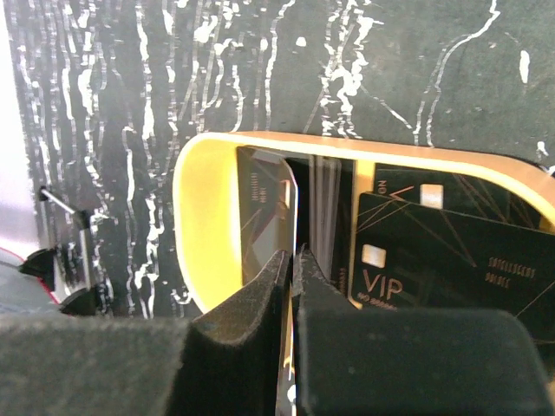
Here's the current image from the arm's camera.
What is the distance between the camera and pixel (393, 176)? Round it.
Pixel (393, 176) sits about 0.15 m away.
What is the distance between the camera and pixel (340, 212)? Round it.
Pixel (340, 212) sits about 0.17 m away.
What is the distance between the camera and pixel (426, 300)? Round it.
Pixel (426, 300) sits about 0.15 m away.
